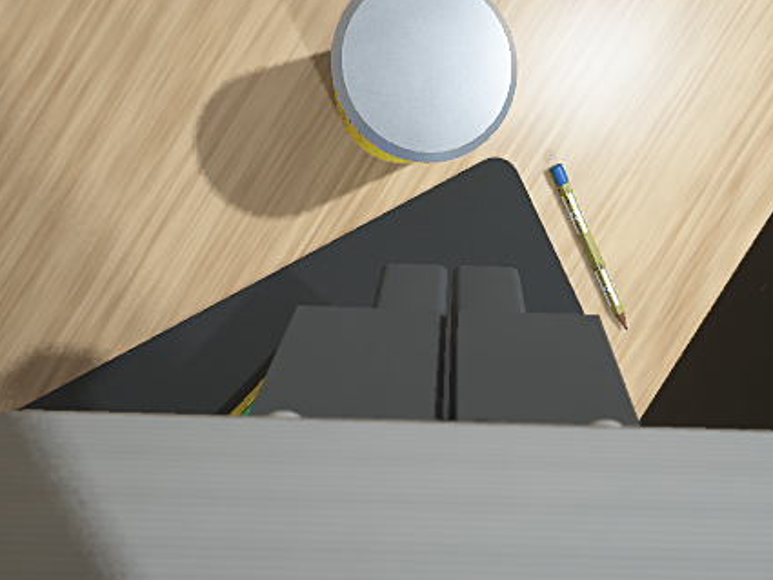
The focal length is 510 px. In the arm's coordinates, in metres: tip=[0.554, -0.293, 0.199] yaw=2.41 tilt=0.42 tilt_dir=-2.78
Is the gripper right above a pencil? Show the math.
Pencil: at (588, 240)
Where the gripper would land: (381, 205)
Error right in the image ≈ 0.133 m
Error up in the image ≈ -0.020 m
Image right, in the arm's axes = (cos(yaw), sin(yaw)) = (cos(2.41), sin(2.41)) = (-0.744, 0.668)
Image up, in the arm's axes = (-sin(yaw), cos(yaw)) = (-0.668, -0.744)
Move = error right × image right + error up × image up = 0.133 × (-0.744, 0.668) + (-0.020) × (-0.668, -0.744) = (-0.086, 0.104) m
Target = tip + move = (0.554, -0.293) + (-0.086, 0.104) = (0.468, -0.189) m
Length of the move = √((-0.086)² + 0.104²) = 0.135 m
Lined up (within 0.02 m)? 0.135 ≥ 0.02, so no
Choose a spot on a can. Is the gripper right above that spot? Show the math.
Can: at (422, 66)
Where the gripper would land: (381, 205)
Error right in the image ≈ 0.008 m
Error up in the image ≈ 0.063 m
Image right, in the arm's axes = (cos(yaw), sin(yaw)) = (cos(2.41), sin(2.41)) = (-0.744, 0.668)
Image up, in the arm's axes = (-sin(yaw), cos(yaw)) = (-0.668, -0.744)
Move = error right × image right + error up × image up = 0.008 × (-0.744, 0.668) + 0.063 × (-0.668, -0.744) = (-0.048, -0.042) m
Target = tip + move = (0.554, -0.293) + (-0.048, -0.042) = (0.506, -0.335) m
Length of the move = √((-0.048)² + (-0.042)²) = 0.064 m
Lined up (within 0.02 m)? 0.064 ≥ 0.02, so no
